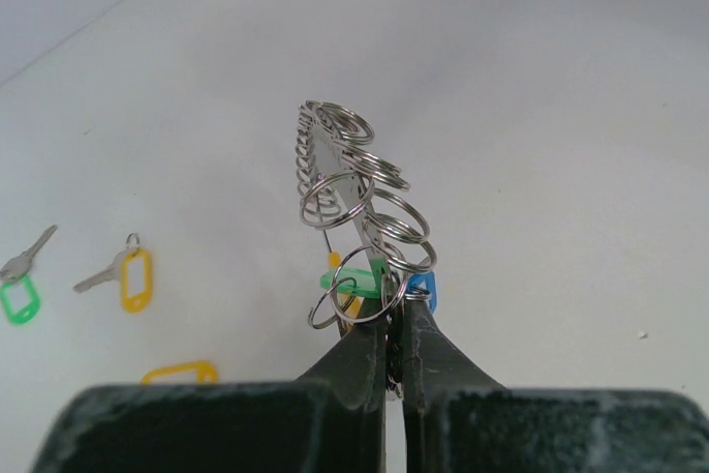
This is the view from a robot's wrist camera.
larger camera distance the green-tagged key at [18, 295] or the orange-tagged key at [197, 372] = green-tagged key
the green-tagged key at [18, 295]_width (mm) = 27
